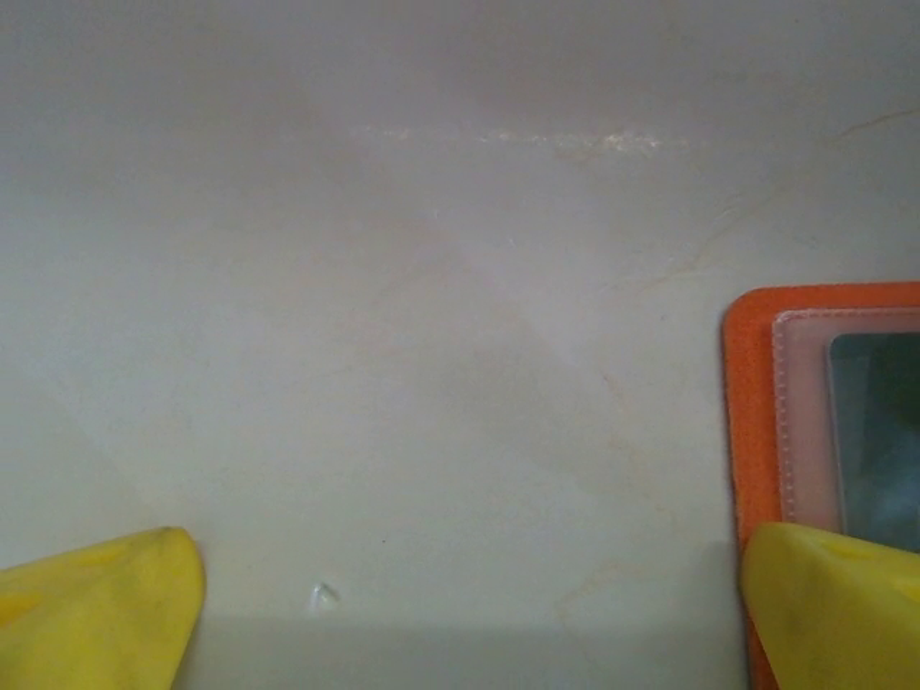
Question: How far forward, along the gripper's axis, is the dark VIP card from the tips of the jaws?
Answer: 0.7 inches along the approach axis.

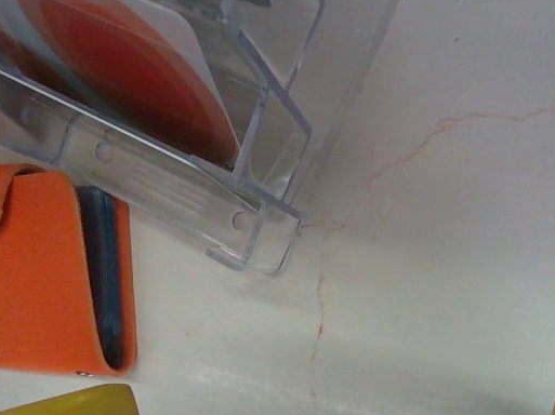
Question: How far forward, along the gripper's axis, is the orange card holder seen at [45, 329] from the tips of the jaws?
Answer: 2.1 inches along the approach axis.

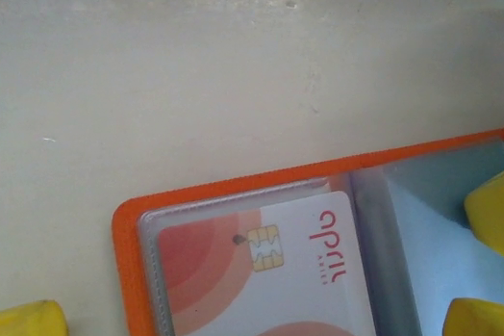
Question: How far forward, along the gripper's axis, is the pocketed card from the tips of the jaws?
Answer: 0.6 inches along the approach axis.

